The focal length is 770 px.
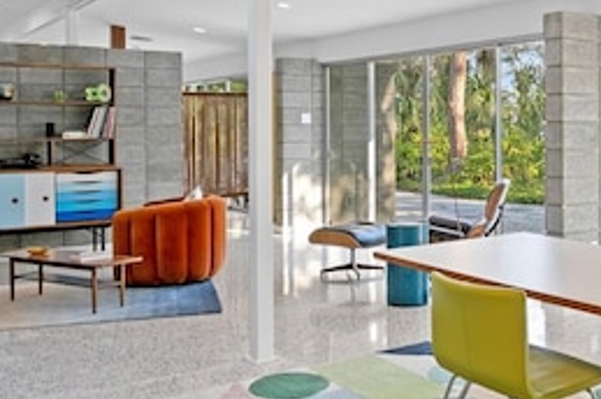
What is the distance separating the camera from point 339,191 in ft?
32.7

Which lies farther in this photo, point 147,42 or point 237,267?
point 147,42

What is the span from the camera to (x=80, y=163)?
27.6 ft

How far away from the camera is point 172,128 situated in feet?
28.5

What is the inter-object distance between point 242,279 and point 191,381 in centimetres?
249

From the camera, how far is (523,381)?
89.0 inches

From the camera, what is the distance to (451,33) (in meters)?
7.56

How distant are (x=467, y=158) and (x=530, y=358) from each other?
551 centimetres

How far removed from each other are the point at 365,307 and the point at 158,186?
381 cm

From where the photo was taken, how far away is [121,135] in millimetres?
8487

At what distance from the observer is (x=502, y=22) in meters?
6.84

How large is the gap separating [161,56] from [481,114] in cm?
352

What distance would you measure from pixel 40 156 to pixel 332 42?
11.7ft

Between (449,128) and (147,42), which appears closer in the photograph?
(449,128)

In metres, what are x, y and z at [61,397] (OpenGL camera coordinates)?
(-1.07, -0.90, -3.94)

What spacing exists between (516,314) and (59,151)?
6942 mm

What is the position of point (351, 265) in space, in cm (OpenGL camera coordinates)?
(45, -54, -653)

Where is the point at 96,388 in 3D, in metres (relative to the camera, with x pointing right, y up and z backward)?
(-0.94, -0.89, -4.04)

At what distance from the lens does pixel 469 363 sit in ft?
8.03

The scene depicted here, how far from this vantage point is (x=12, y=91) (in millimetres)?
8146
